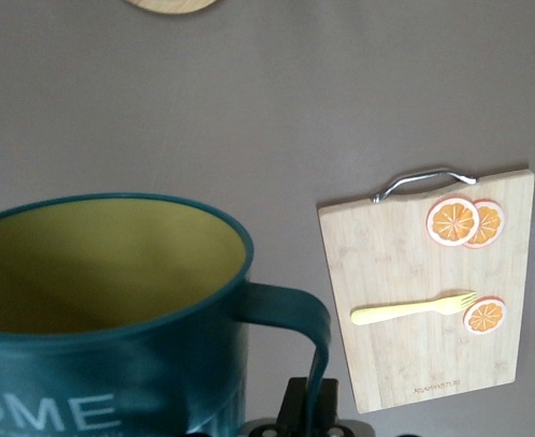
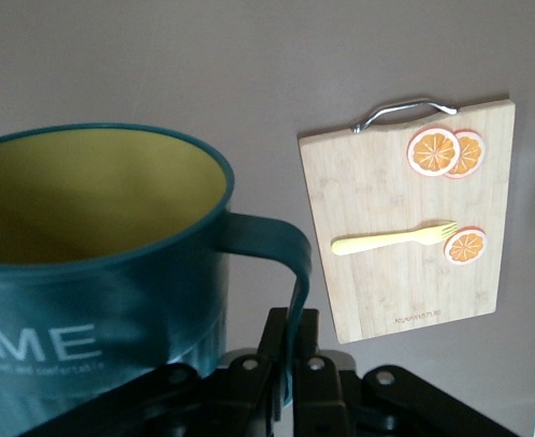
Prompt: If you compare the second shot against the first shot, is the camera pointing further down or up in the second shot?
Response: Down

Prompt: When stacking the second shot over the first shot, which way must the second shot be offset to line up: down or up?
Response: Down

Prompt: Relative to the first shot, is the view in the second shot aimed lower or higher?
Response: Lower

